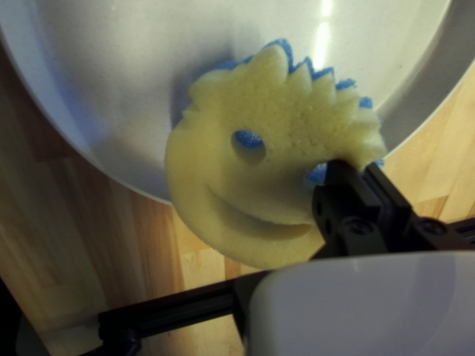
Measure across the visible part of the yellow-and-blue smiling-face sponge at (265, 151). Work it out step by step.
True span ≈ 9.5 cm
Endpoints: (204, 241), (322, 70)
Apparent span = √((322 − 204)² + (241 − 70)²) = 208 px
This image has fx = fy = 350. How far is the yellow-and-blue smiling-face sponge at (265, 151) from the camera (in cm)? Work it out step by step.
Depth = focal length × true span / apparent span = 350 × 9.5 / 208 = 16.0 cm
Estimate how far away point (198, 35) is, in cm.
17.7
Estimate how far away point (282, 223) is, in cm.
16.5
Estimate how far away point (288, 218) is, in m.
0.161
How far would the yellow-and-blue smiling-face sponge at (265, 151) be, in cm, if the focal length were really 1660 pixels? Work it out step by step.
Depth = focal length × true span / apparent span = 1660 × 9.5 / 208 = 75.8 cm
